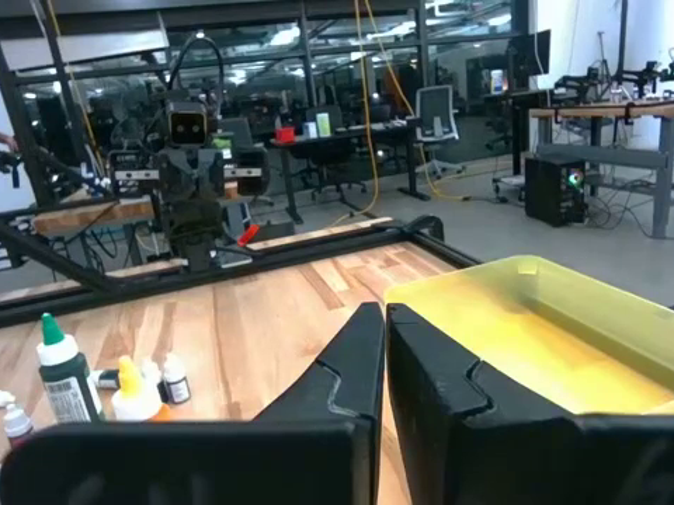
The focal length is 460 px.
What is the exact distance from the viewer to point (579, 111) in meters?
3.267

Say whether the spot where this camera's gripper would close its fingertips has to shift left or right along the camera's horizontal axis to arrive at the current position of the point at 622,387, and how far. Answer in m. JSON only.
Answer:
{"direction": "right", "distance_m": 0.227}

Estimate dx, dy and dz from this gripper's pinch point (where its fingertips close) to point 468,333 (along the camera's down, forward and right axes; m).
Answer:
(0.070, 0.387, 0.131)

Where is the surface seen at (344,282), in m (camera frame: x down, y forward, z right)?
(0.045, 0.681, 0.012)

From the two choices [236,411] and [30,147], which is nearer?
[236,411]

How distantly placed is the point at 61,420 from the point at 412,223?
60.9cm

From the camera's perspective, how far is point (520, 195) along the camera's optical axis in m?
4.500

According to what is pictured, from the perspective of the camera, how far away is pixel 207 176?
552 mm

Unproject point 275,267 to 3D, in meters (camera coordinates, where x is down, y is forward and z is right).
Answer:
(0.025, 0.779, -0.103)

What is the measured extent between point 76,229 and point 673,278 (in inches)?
113.38

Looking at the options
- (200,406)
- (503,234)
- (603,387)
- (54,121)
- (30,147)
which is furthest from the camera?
(503,234)

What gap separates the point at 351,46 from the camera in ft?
16.032

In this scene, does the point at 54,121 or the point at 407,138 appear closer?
the point at 54,121

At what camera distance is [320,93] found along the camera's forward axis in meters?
4.950

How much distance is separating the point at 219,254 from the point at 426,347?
2.425 ft

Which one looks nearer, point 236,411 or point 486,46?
point 236,411

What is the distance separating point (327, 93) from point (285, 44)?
66.6 centimetres

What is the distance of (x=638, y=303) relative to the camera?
0.385m

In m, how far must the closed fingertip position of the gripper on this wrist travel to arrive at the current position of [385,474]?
0.259

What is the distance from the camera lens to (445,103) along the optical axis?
16.737ft

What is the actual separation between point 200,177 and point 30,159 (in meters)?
1.771

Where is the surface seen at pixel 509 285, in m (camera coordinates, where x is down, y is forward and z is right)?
(0.037, 0.510, 0.194)

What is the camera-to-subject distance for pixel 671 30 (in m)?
3.733

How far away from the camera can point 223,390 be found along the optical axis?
452 millimetres

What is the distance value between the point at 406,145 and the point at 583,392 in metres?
5.018

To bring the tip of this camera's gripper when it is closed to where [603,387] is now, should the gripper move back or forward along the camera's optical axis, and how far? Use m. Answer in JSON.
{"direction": "forward", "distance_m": 0.272}

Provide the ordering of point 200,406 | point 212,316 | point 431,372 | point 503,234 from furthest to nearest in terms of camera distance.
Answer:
1. point 503,234
2. point 212,316
3. point 200,406
4. point 431,372
